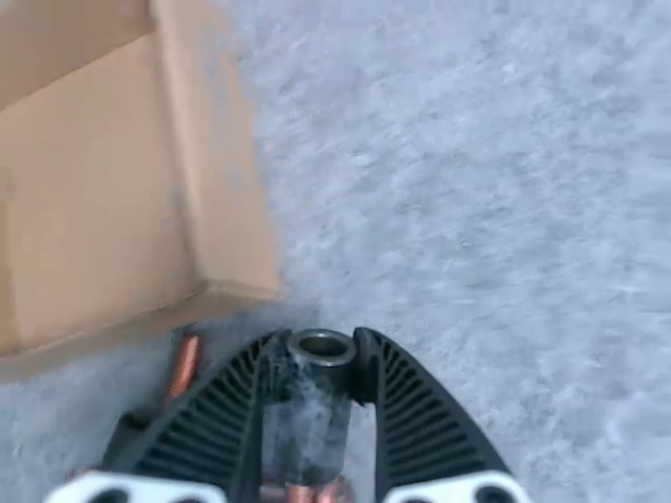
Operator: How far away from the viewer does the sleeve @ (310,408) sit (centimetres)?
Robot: 11.5 centimetres
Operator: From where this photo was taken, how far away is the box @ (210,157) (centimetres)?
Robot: 17.0 centimetres
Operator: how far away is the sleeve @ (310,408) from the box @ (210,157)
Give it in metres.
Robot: 0.099 metres
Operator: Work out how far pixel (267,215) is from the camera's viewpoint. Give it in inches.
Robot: 8.1 inches
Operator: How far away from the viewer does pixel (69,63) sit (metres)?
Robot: 0.246 metres
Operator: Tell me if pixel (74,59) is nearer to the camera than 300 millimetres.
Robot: Yes
